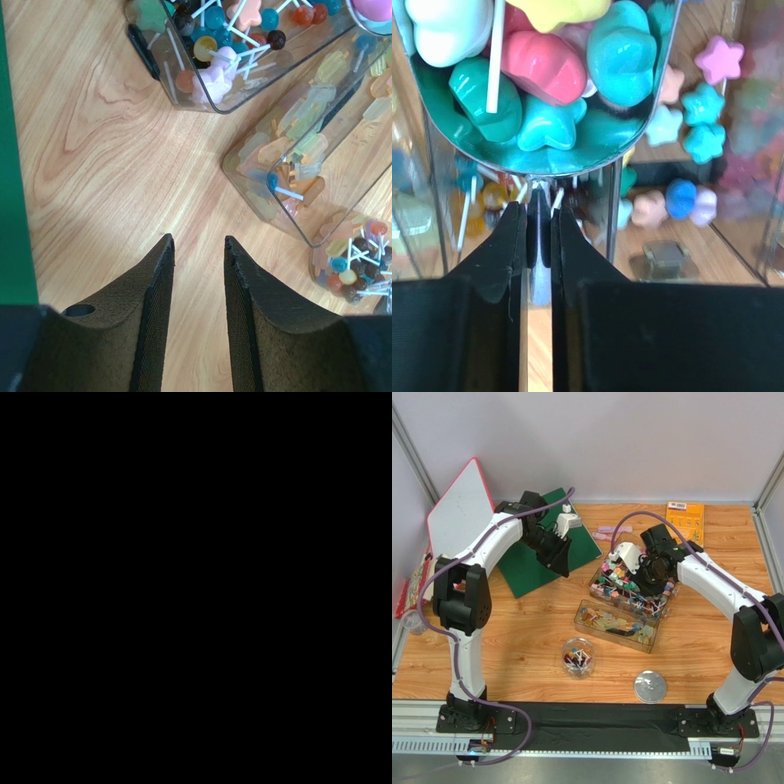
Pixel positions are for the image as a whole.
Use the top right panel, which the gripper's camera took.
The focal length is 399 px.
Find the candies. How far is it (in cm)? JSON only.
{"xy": [543, 65], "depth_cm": 10.3}
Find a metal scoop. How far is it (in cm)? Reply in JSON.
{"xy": [561, 159], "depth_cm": 11.5}
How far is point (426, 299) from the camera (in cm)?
3.4
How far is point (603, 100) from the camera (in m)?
0.113
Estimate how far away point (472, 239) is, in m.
0.236
